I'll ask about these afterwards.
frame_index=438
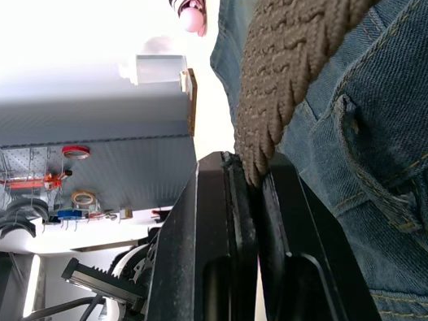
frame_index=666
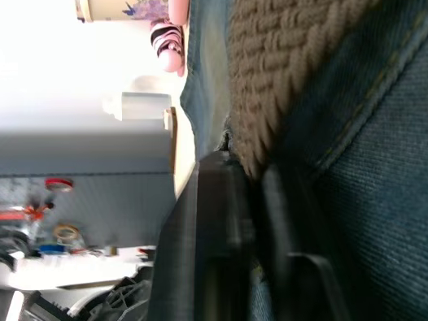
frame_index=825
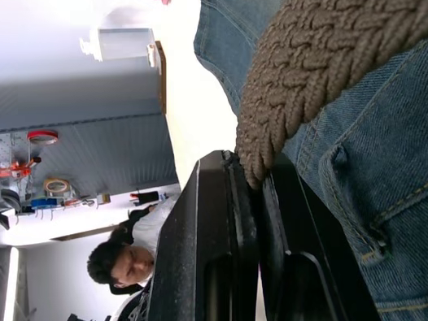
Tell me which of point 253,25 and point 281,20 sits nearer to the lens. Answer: point 281,20
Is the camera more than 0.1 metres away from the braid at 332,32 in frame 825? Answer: No
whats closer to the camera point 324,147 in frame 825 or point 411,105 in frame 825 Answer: point 411,105 in frame 825
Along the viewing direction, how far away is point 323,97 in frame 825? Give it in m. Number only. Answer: 0.062
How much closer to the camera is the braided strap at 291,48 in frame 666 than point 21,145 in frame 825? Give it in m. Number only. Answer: 1.055
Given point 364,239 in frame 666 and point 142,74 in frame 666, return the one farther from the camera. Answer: point 142,74 in frame 666
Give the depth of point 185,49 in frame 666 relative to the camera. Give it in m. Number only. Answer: 0.568
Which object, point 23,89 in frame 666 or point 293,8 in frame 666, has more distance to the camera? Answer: point 23,89 in frame 666
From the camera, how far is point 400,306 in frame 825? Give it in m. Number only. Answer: 0.137
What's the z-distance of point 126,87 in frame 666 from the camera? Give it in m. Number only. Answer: 0.837
